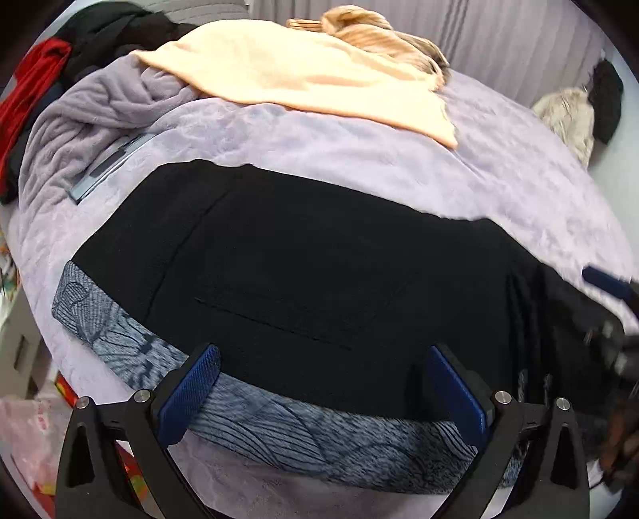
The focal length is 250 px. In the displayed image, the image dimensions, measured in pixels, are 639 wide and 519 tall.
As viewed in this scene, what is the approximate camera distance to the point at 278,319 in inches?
4.83

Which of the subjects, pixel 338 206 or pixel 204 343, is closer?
pixel 204 343

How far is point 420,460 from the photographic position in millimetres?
86

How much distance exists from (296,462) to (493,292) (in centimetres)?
16.4

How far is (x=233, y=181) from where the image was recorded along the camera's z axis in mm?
170

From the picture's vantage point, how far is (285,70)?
12.92 inches

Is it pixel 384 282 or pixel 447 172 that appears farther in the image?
pixel 447 172

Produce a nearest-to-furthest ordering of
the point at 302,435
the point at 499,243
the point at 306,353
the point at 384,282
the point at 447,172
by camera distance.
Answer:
the point at 302,435 → the point at 306,353 → the point at 384,282 → the point at 499,243 → the point at 447,172

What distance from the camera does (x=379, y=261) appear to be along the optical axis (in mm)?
151

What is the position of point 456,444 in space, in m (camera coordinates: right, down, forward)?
(0.067, 0.086, 0.086)

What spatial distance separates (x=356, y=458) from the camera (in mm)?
88

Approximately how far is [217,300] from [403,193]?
0.621 feet

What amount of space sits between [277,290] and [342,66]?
19.91 inches

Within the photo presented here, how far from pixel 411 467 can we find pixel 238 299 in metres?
0.12

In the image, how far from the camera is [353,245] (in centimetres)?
15.4

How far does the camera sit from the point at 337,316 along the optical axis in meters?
0.13

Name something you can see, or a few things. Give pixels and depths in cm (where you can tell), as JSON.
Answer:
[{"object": "grey-blue patterned lining strip", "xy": [279, 423], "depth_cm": 9.5}, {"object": "peach blanket", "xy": [303, 76], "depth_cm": 33.9}, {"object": "tan striped garment", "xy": [375, 36]}, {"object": "rumpled grey blanket", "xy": [88, 116]}]

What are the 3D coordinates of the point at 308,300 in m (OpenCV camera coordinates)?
(-0.006, 0.015, 0.131)
